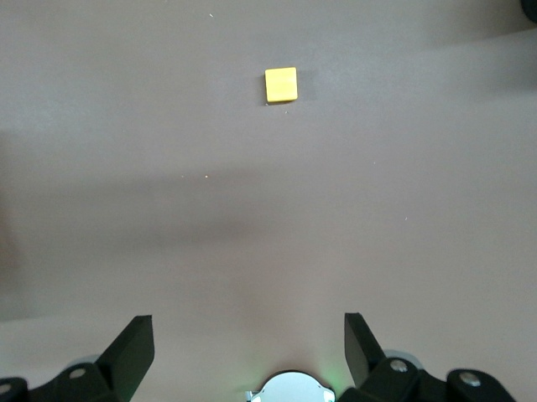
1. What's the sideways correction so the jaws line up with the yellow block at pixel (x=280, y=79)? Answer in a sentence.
For the fingers to line up with the yellow block at pixel (x=280, y=79), the hand should shift 3.1 cm right.
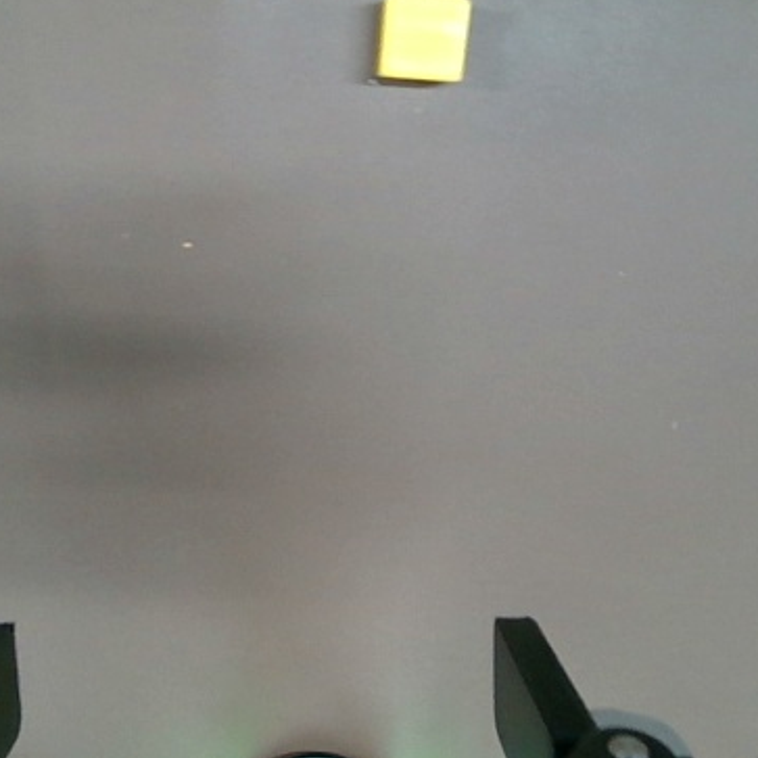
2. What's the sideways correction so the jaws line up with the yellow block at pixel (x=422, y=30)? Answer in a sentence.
For the fingers to line up with the yellow block at pixel (x=422, y=30), the hand should shift 8.4 cm right.
